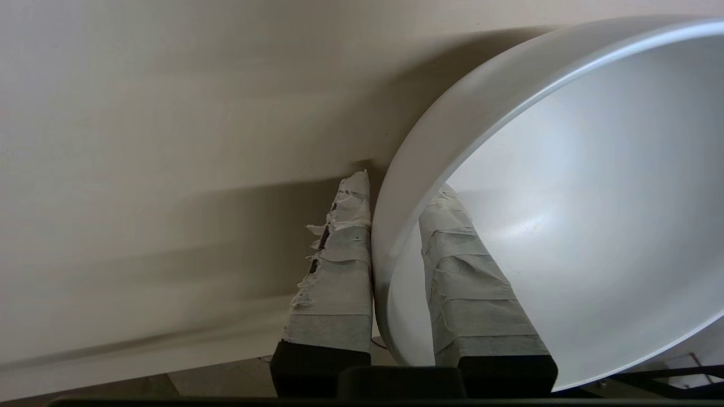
### So which is further, the spot at pixel column 146, row 358 or the spot at pixel column 69, row 247?
spot at pixel column 146, row 358

